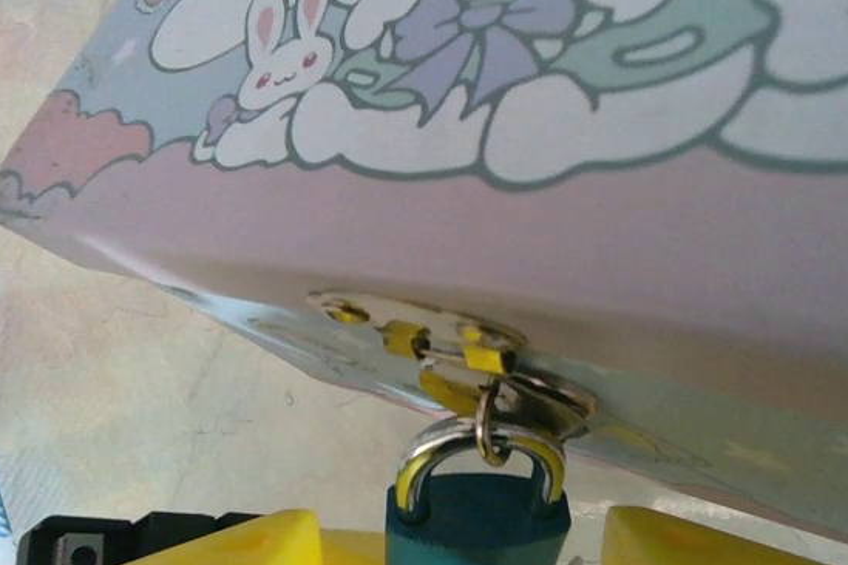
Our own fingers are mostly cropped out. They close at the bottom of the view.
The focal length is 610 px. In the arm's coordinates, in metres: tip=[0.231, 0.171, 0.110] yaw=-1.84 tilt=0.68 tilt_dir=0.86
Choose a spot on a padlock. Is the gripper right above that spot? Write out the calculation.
Padlock: at (474, 544)
Spot straight below the gripper: (459, 539)
Error right in the picture ~ 0.009 m
Error up in the picture ~ 0.007 m
Picture right, in the arm's axes = (cos(yaw), sin(yaw)) = (cos(-1.84), sin(-1.84)) = (-0.266, -0.964)
Picture up, in the arm's axes = (-sin(yaw), cos(yaw)) = (0.964, -0.266)
Move = error right * picture right + error up * picture up = 0.009 * (-0.266, -0.964) + 0.007 * (0.964, -0.266) = (0.004, -0.011) m
New position = tip + move = (0.231, 0.171) + (0.004, -0.011) = (0.235, 0.160) m
Length of the move = sqrt(0.004**2 + (-0.011)**2) = 0.012 m
Lined up (within 0.02 m)? 0.012 < 0.02, so yes
